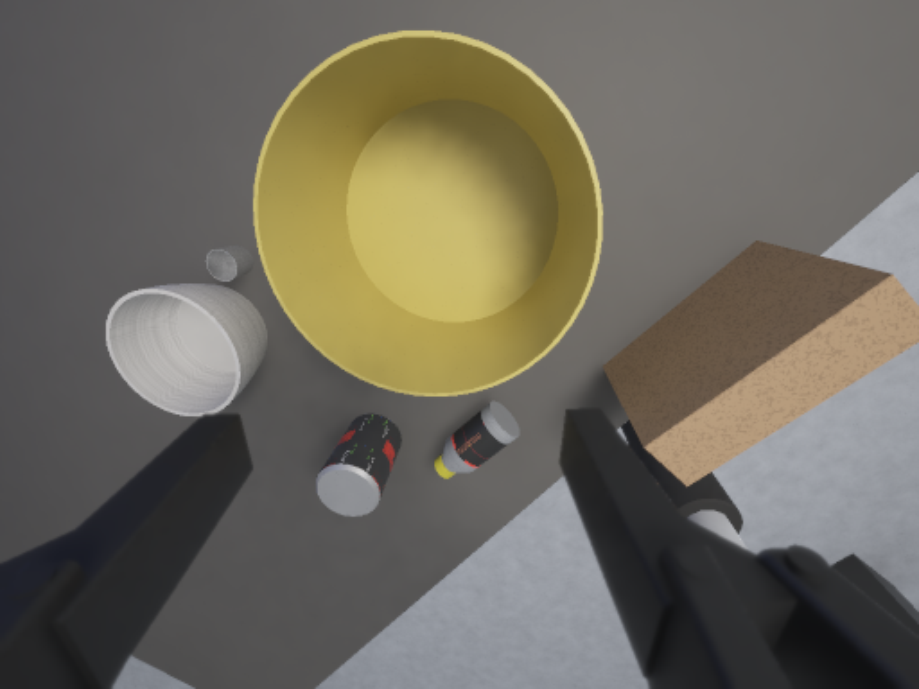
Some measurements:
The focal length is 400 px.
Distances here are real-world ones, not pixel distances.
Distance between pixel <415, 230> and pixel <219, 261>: 23.1 cm
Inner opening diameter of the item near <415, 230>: 24.0 cm
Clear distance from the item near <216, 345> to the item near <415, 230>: 12.6 cm
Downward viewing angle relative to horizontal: 67°
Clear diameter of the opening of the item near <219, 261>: 3.3 cm
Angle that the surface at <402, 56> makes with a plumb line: 2°
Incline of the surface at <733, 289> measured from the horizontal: 90°
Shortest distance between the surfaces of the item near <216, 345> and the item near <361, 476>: 12.4 cm
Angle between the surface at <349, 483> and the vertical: 90°
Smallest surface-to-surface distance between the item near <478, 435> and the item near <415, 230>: 9.6 cm
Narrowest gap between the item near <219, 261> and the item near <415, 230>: 11.8 cm
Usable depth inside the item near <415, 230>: 15.4 cm
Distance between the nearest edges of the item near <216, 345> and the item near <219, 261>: 1.3 cm
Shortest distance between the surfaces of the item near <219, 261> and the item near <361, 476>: 22.0 cm
